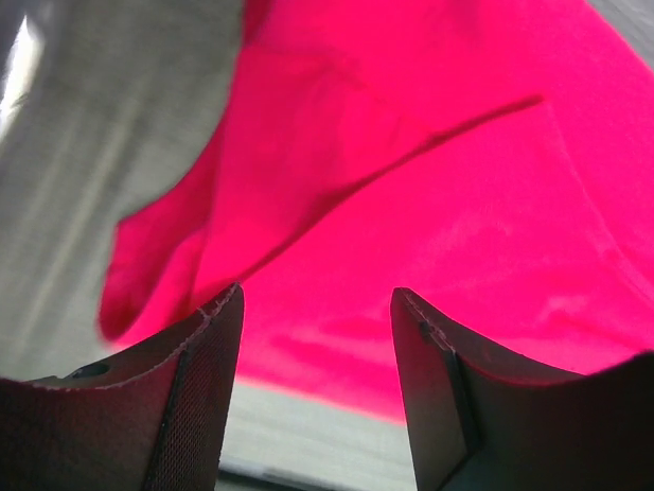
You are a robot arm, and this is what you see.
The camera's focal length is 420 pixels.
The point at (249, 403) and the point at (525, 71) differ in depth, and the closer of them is the point at (525, 71).
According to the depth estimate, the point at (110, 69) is 6.2 in from the camera.
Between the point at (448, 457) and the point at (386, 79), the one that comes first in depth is the point at (448, 457).
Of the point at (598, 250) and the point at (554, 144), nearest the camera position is the point at (554, 144).
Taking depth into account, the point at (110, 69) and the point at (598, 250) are 9.9 in apart.
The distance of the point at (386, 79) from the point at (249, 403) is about 7.3 in.
